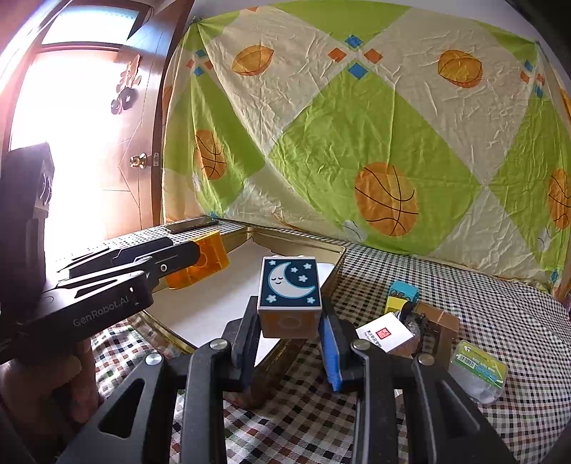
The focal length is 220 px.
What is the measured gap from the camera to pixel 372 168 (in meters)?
0.432

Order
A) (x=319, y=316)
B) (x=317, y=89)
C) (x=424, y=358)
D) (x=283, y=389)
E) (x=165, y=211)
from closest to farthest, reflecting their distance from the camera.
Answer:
(x=424, y=358) < (x=319, y=316) < (x=283, y=389) < (x=317, y=89) < (x=165, y=211)

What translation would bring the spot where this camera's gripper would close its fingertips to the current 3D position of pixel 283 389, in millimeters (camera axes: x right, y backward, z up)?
(-4, -23, -82)

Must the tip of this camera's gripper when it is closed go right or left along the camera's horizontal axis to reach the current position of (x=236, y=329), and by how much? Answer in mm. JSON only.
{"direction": "left", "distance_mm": 24}

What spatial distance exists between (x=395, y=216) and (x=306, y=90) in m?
0.367

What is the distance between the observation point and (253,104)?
49.5 centimetres

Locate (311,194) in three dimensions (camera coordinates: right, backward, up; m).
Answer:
(0.058, -0.523, 0.125)

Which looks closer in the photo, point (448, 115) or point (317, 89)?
point (448, 115)

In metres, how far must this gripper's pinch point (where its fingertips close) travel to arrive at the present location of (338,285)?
0.222

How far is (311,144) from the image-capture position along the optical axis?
0.472m

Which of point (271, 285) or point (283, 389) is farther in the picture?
point (283, 389)

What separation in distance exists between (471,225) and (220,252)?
50.6 centimetres

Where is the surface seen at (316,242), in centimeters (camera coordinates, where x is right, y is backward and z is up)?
(4.9, -37.6, 0.6)

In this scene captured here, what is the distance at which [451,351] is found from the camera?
16.1 centimetres

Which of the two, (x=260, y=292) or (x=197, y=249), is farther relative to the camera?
(x=197, y=249)

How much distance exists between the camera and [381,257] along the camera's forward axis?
45.5 centimetres

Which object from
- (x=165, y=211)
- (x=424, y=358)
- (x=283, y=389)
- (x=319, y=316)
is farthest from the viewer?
(x=165, y=211)

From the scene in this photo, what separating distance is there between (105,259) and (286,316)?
15.2 centimetres

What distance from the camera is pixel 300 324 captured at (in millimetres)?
106

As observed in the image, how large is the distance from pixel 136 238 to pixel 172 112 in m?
0.471

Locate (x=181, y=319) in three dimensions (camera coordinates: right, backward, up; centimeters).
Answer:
(-11.8, -21.3, -8.1)

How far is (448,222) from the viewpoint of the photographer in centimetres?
38.8

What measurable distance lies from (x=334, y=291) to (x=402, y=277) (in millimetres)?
159

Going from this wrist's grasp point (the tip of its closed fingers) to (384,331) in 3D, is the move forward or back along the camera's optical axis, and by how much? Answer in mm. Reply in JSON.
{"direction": "forward", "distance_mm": 37}

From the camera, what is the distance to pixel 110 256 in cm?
13.7

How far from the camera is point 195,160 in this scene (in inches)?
24.64

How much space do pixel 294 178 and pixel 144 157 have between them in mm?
626
